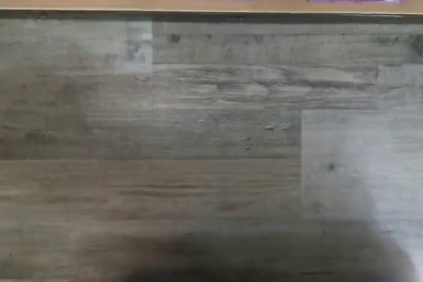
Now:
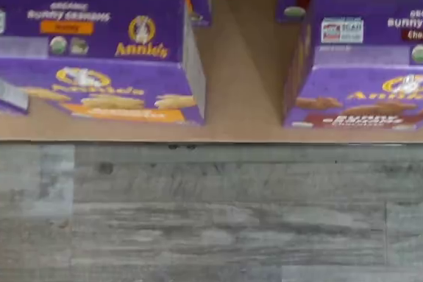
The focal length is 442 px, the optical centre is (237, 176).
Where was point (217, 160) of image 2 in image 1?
[256, 32]
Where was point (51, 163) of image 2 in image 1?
[135, 34]
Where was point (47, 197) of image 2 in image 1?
[133, 60]
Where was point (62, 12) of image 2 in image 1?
out of view
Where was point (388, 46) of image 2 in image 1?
out of view
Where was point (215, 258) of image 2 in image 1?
[254, 104]
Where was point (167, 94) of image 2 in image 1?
out of view
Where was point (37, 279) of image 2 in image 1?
[128, 118]
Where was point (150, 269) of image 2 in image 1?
[208, 112]
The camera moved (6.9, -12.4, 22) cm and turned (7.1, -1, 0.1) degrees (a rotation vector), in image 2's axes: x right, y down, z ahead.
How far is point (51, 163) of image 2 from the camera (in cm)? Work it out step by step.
In image 1: (135, 34)
Lens distortion: small
Without the rotation = (135, 34) rotated by (-7.1, 1, -0.1) degrees = (146, 93)
Disparity in x = 146 - 51 = 95 px
Pixels from centre = 146 - 237 = -91 px
Depth = (focal length · move right - pixels from centre · move ahead) / disparity = (442 · 6.9 - (-91) · 22) / 95 = (3049.8 - (-2002)) / 95 = 5051.8 / 95 = 53.2 cm
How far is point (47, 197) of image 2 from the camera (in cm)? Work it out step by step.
In image 1: (133, 60)
Lens distortion: small
Without the rotation = (133, 60) rotated by (-7.1, 1, -0.1) degrees = (143, 117)
Disparity in x = 143 - 47 = 96 px
Pixels from centre = 143 - 237 = -94 px
Depth = (focal length · move right - pixels from centre · move ahead) / disparity = (442 · 6.9 - (-94) · 22) / 96 = (3049.8 - (-2068)) / 96 = 5117.8 / 96 = 53.3 cm
